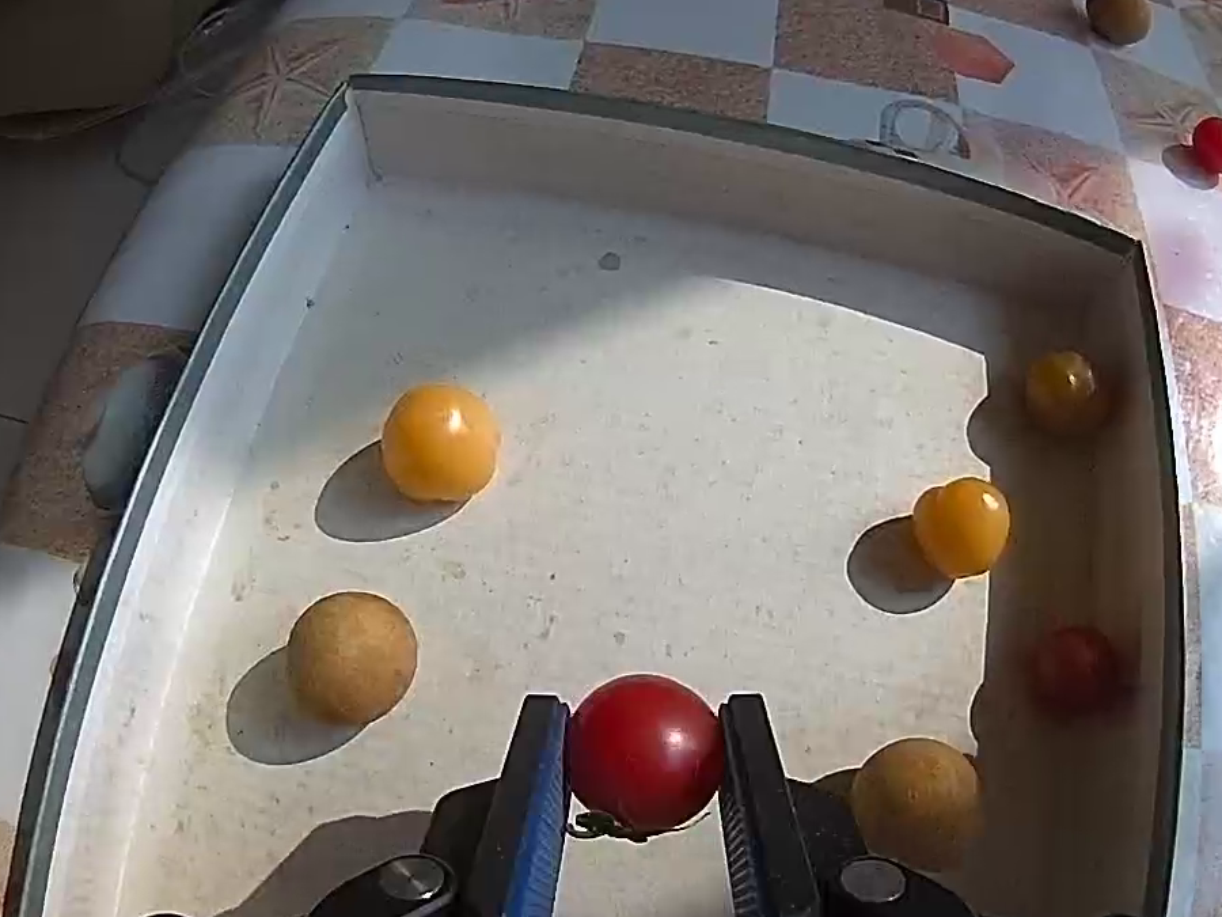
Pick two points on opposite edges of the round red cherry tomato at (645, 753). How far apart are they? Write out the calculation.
Physical size ~ 2.3 cm
Endpoints: (645, 674), (645, 834)
Size in the image = 834 - 674 = 160 px
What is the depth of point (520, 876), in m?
0.08
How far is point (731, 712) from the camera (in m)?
0.11
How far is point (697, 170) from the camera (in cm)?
19.7
